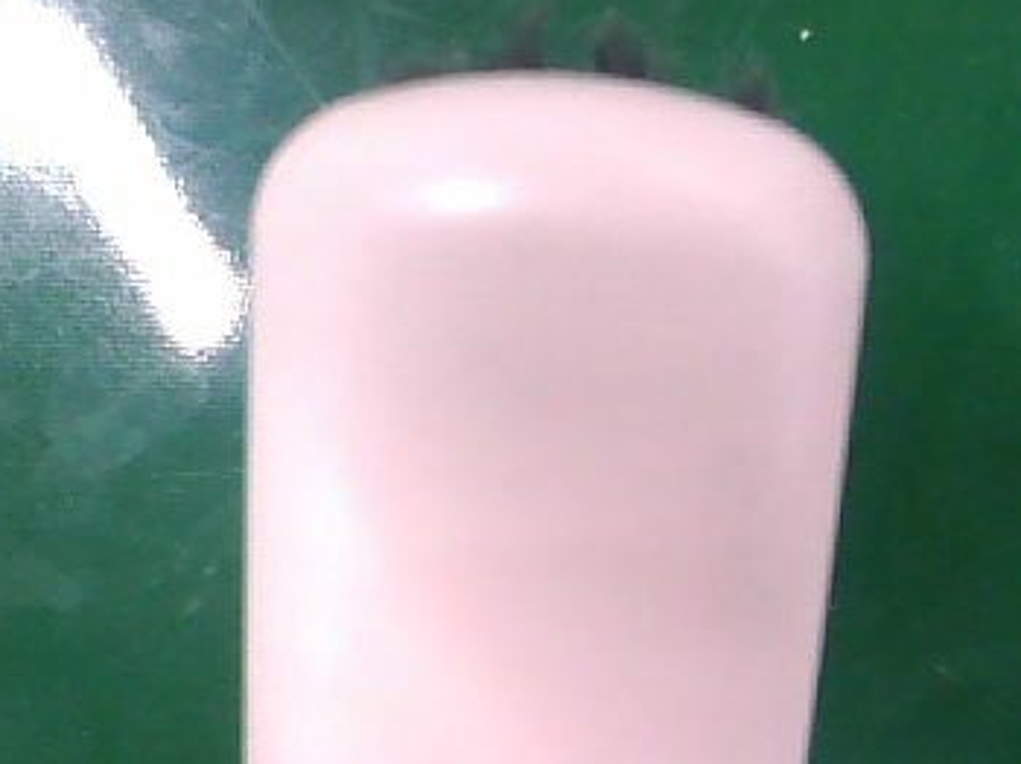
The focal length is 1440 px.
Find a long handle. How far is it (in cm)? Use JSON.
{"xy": [549, 380], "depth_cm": 9.2}
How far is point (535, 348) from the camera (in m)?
0.092
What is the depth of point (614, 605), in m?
0.096
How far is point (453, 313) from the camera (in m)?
0.092
